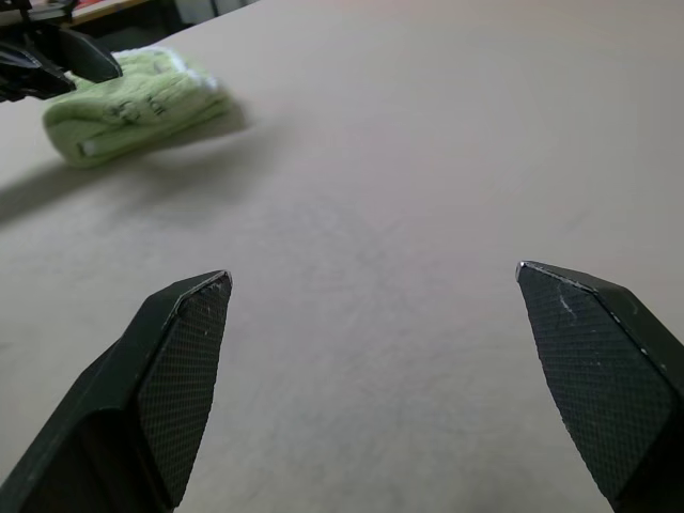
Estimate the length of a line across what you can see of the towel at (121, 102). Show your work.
Physical size: about 14.5 cm
Edge pixels: (47, 134), (200, 70)
Apparent size = sqrt((200 - 47)^2 + (134 - 70)^2) = 166 px
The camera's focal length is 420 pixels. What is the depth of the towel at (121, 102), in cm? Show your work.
Depth = focal length * physical size / apparent size = 420 * 14.5 / 166 = 36.7 cm
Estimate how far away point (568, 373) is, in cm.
8.2
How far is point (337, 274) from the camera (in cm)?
23.9
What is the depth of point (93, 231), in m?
0.309
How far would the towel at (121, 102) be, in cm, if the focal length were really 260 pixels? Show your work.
Depth = focal length * physical size / apparent size = 260 * 14.5 / 166 = 22.7 cm
